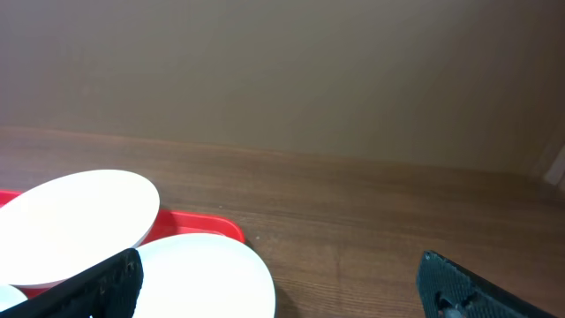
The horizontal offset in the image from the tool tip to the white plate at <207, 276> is 7.7 cm left.
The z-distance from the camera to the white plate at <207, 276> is 29.6 cm.
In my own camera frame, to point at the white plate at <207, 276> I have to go down.
